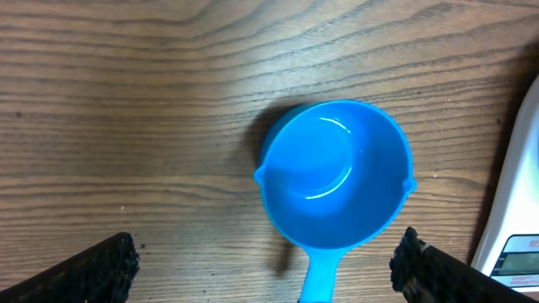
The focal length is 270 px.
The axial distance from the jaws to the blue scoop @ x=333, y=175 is 98 mm.
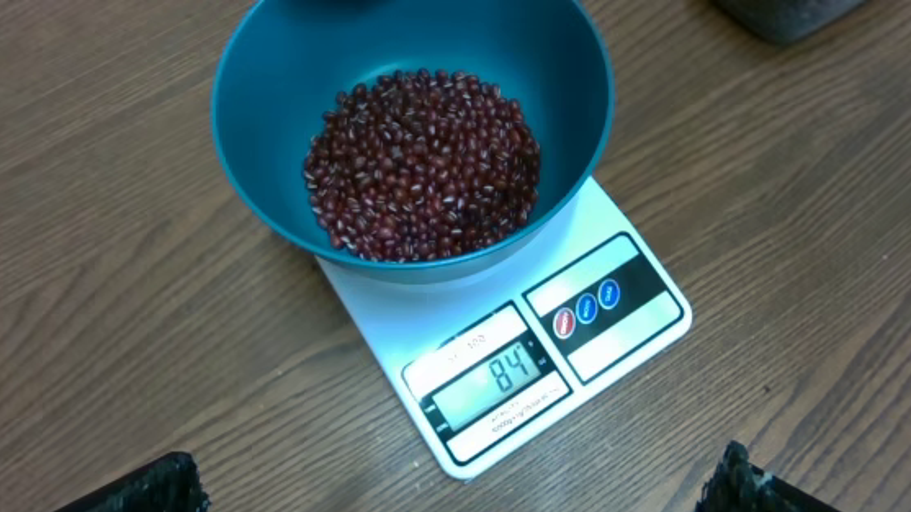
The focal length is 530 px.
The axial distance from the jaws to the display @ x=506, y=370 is 150 mm.
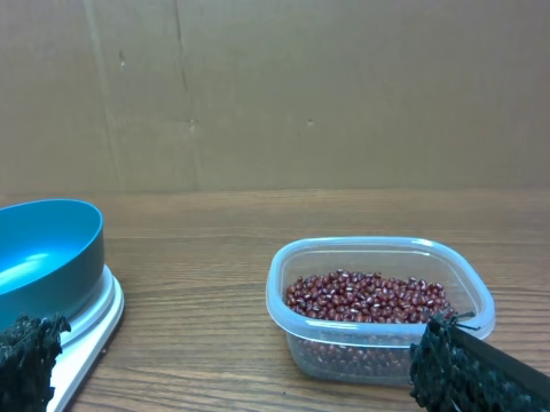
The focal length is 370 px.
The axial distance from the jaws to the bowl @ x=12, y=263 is 252 mm.
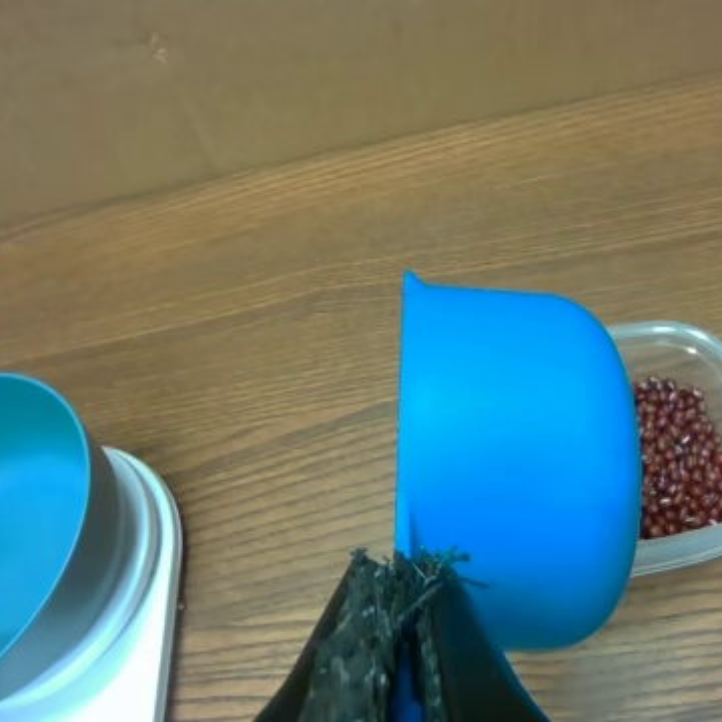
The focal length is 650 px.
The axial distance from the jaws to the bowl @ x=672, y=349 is 228 mm.
